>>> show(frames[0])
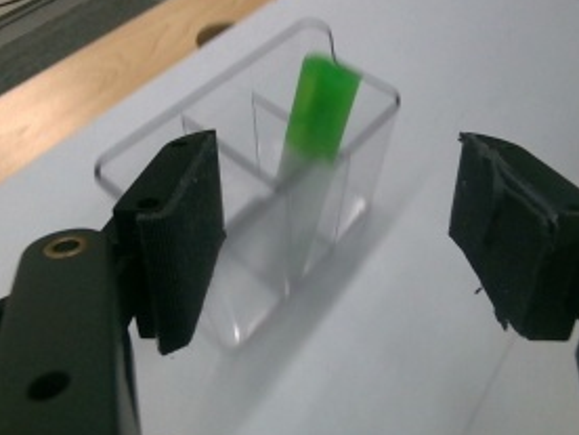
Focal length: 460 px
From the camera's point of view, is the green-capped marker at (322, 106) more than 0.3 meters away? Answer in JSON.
{"answer": false}
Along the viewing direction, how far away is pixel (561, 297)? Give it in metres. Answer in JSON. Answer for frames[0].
{"answer_m": 0.082}
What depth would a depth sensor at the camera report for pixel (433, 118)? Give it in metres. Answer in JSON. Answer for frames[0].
{"answer_m": 0.327}
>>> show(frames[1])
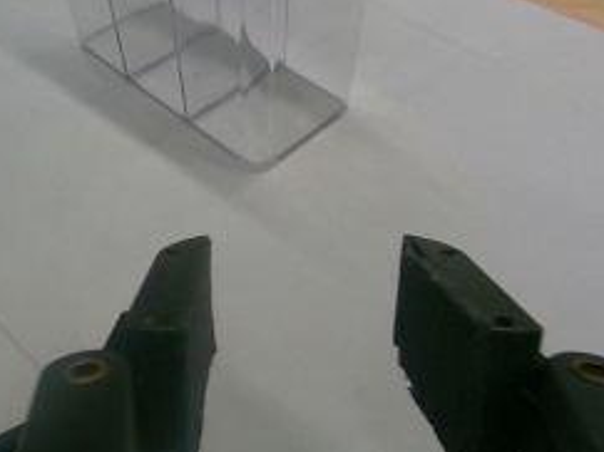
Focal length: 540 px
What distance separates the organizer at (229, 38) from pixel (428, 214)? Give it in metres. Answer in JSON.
{"answer_m": 0.096}
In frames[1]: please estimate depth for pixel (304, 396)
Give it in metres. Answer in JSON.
{"answer_m": 0.160}
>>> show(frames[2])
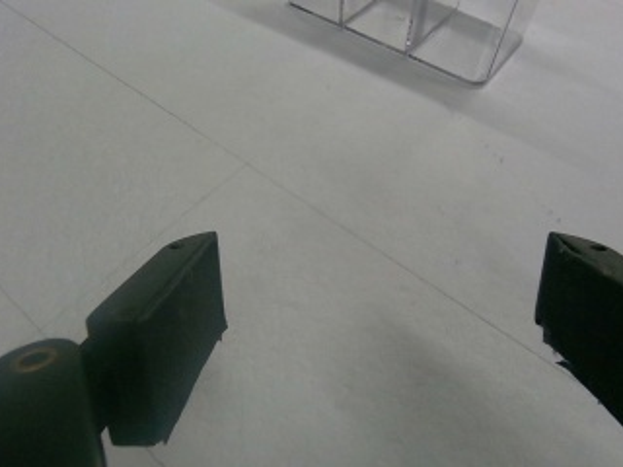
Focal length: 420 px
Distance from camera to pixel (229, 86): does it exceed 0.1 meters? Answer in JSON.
{"answer": true}
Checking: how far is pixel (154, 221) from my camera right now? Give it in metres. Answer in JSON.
{"answer_m": 0.164}
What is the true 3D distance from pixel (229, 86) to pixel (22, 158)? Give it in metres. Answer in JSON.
{"answer_m": 0.092}
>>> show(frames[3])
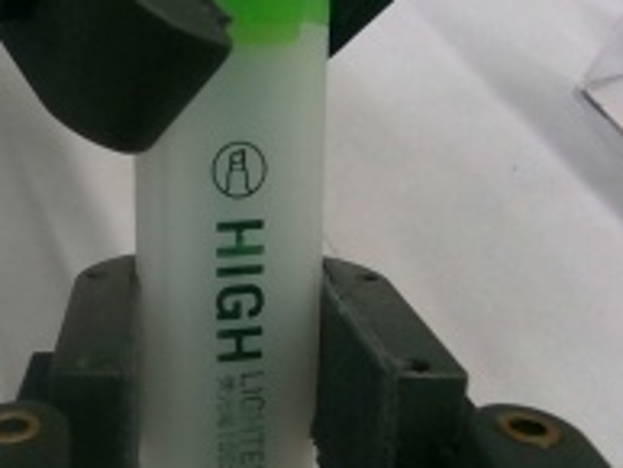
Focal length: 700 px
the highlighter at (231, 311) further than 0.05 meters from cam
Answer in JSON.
{"answer": true}
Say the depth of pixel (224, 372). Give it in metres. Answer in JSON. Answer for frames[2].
{"answer_m": 0.132}
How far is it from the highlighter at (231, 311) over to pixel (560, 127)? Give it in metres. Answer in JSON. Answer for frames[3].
{"answer_m": 0.195}
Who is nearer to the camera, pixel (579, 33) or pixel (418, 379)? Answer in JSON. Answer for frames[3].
{"answer": "pixel (418, 379)"}
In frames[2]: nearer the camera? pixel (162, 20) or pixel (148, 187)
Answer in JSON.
{"answer": "pixel (148, 187)"}
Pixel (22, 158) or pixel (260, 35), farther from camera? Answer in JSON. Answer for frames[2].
{"answer": "pixel (260, 35)"}
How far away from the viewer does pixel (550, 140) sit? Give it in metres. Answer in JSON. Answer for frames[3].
{"answer_m": 0.247}
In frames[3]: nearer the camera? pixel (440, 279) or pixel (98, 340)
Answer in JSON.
{"answer": "pixel (98, 340)"}
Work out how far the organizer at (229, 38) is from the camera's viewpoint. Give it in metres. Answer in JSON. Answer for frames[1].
{"answer_m": 0.176}
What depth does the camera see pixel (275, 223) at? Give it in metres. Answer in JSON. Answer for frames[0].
{"answer_m": 0.196}
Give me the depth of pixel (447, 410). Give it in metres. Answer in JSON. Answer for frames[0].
{"answer_m": 0.217}
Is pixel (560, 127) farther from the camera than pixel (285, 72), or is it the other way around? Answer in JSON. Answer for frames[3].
{"answer": "pixel (560, 127)"}
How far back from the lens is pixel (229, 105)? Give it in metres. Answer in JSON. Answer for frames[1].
{"answer_m": 0.202}
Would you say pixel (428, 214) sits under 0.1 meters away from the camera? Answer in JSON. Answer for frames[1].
{"answer": false}
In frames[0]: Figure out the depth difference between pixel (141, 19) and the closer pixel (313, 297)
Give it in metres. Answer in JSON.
{"answer_m": 0.171}
